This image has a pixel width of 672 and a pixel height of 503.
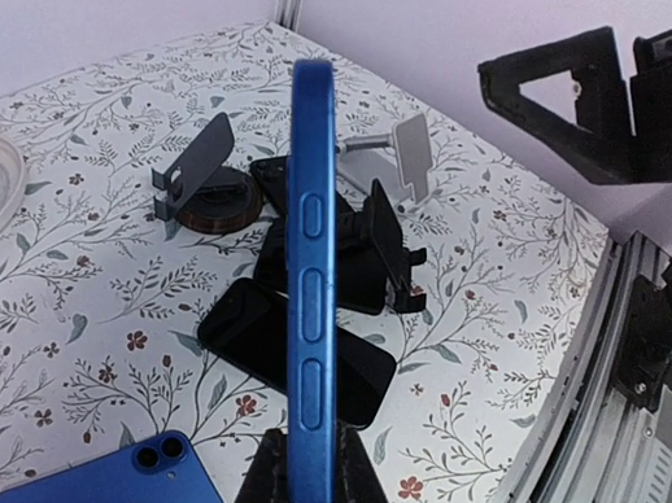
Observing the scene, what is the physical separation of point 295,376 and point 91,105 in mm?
545

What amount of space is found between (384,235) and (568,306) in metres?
0.25

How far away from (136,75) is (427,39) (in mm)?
449

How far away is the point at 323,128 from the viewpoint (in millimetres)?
70

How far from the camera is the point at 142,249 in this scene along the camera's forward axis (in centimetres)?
36.1

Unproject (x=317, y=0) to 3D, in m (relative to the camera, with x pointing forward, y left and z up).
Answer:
(0.732, 0.030, 0.466)

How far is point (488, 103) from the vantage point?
14.1 centimetres

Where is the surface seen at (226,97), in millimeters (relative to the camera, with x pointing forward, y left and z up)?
(545, 143, 202)

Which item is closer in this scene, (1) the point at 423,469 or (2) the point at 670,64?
(2) the point at 670,64

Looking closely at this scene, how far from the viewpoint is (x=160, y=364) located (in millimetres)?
299

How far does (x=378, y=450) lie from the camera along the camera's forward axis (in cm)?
29.6

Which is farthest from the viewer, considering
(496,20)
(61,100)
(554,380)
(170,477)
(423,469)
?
(496,20)

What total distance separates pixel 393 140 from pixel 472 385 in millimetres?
236

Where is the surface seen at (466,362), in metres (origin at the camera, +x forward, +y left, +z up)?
(0.362, -0.112, -0.096)

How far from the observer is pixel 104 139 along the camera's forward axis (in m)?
0.44

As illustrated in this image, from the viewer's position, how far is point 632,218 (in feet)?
1.86

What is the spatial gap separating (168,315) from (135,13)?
0.49 m

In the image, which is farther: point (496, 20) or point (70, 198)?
point (496, 20)

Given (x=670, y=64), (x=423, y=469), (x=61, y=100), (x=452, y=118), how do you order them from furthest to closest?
1. (x=452, y=118)
2. (x=61, y=100)
3. (x=423, y=469)
4. (x=670, y=64)

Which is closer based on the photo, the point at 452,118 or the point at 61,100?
the point at 61,100

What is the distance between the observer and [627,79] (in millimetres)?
478

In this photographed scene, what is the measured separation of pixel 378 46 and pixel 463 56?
0.533 ft

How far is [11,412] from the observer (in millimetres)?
239
